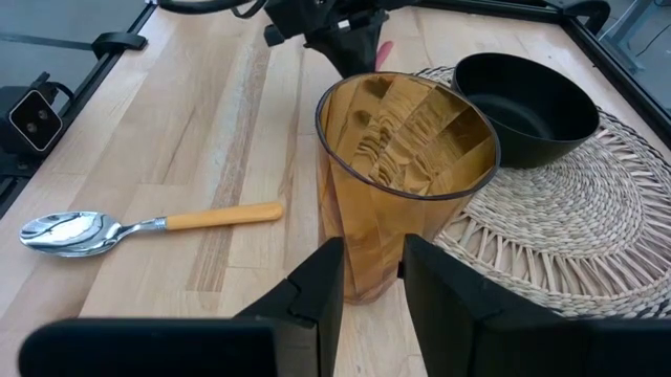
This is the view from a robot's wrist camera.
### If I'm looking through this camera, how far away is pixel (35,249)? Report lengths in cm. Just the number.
25.9

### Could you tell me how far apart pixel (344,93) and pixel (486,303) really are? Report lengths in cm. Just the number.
14.1

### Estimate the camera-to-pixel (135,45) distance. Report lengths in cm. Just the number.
43.1

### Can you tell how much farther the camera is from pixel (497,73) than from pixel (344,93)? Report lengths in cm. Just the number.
24.7

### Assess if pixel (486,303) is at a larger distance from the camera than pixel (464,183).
No.

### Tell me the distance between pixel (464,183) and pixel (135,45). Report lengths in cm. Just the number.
45.1

